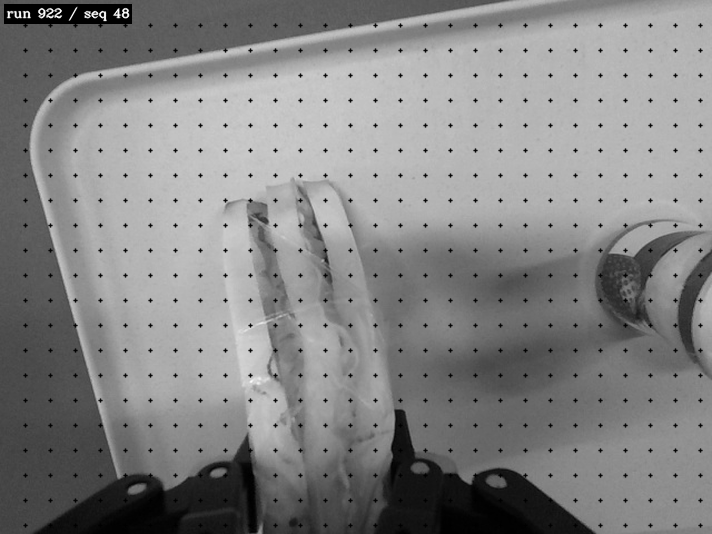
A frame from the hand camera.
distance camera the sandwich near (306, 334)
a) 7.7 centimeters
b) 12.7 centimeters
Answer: b
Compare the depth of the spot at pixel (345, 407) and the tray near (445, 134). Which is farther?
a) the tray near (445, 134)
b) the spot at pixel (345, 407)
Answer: a
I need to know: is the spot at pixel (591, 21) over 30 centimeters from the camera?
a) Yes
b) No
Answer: b
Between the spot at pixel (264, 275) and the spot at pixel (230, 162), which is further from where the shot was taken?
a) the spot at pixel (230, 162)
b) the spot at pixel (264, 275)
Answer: a
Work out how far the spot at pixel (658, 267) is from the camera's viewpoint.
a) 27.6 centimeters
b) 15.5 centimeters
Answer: b
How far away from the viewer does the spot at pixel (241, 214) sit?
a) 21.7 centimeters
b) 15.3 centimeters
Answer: b
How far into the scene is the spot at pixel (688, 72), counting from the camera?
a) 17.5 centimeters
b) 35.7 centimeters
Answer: a
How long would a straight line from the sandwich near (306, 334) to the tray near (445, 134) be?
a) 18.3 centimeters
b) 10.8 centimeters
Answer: b
